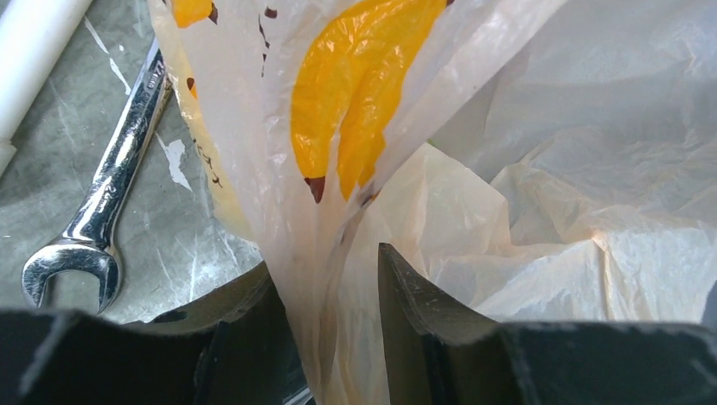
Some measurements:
Which is closer to where the photo was taken from, the spot at pixel (41, 210) or the spot at pixel (279, 325)? Return JSON. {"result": "spot at pixel (279, 325)"}
Determine the distance from the spot at pixel (87, 199) to the steel wrench seen at (100, 211). [m] Return JSON. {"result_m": 0.010}
please estimate depth for the steel wrench seen at (100, 211)
[m] Return JSON. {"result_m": 0.217}
Estimate the distance between the camera and the spot at pixel (151, 241). [m] Return JSON. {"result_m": 0.235}
Is the separation between the spot at pixel (50, 262) and the camera under 0.11 m? Return JSON. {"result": false}
the depth at the spot at pixel (87, 199), in m? Return JSON. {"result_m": 0.215}
is the spot at pixel (282, 357) further away than 0.2 m from cam
Return JSON. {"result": false}
